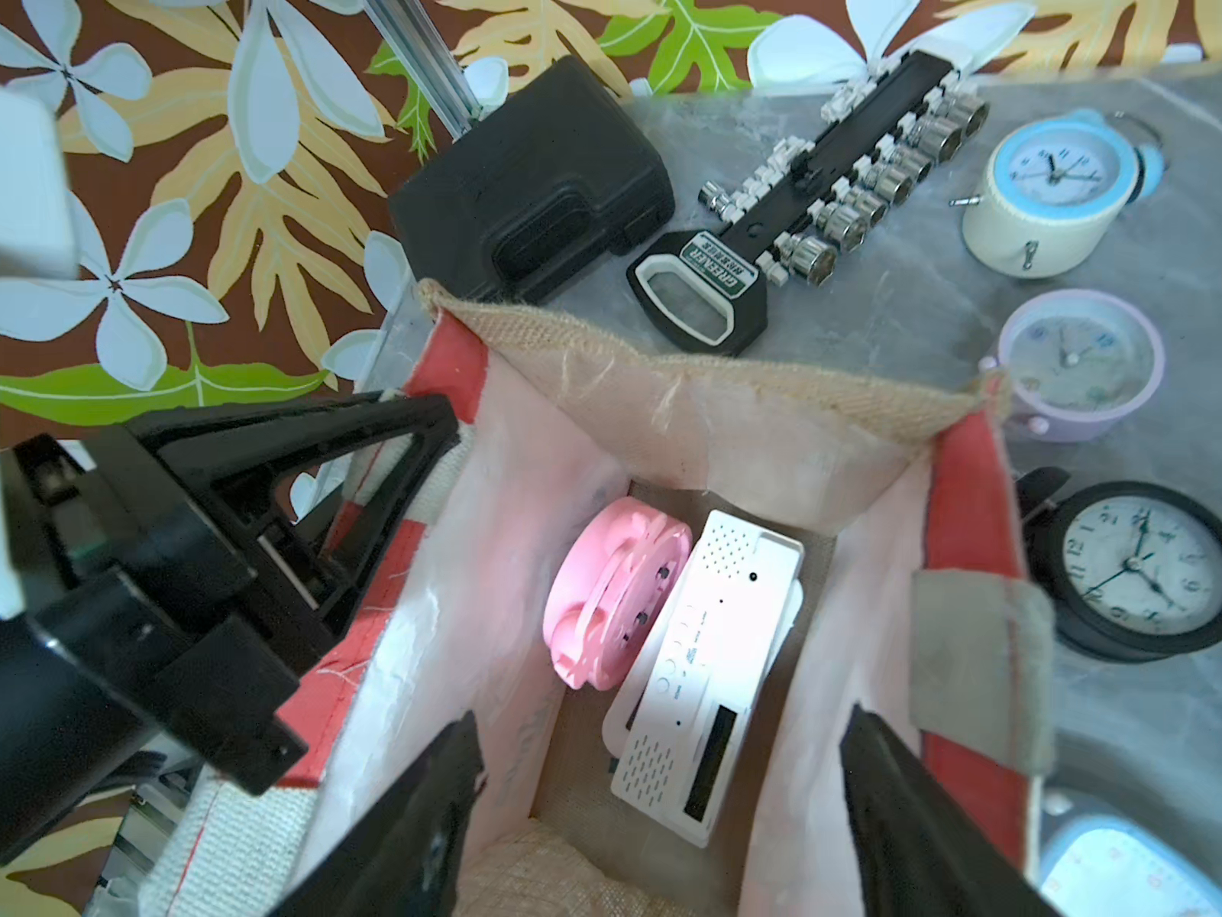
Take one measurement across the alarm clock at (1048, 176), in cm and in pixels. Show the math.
True size ~ 8.4 cm
Edges: (1008, 135), (1103, 232)
Size in the image = sqrt((1103 - 1008)**2 + (232 - 135)**2) = 136 px
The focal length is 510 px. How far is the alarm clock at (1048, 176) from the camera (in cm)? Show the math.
Depth = focal length * true size / size in the image = 510 * 8.4 / 136 = 31.5 cm
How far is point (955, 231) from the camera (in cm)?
39.0
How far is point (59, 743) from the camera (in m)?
0.104
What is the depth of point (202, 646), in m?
0.103
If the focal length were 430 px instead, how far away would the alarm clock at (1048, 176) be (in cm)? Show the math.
Depth = focal length * true size / size in the image = 430 * 8.4 / 136 = 26.6 cm
